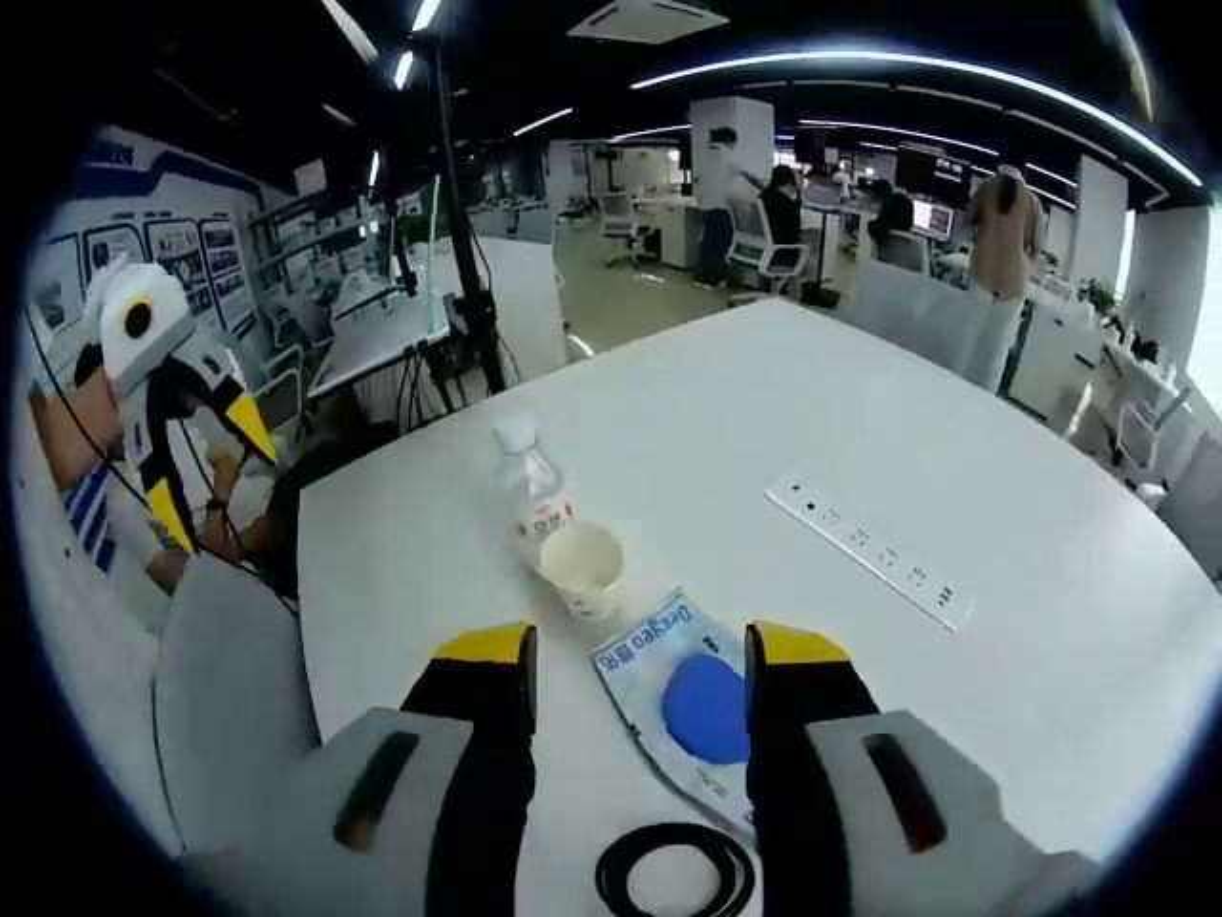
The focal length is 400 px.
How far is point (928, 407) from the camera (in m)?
0.584
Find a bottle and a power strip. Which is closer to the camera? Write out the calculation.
Bottle: at (531, 478), depth ≈ 31.8 cm
Power strip: at (812, 507), depth ≈ 44.2 cm
Depths: 31.8 < 44.2
Answer: bottle
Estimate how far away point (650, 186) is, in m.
4.594
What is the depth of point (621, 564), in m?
0.315
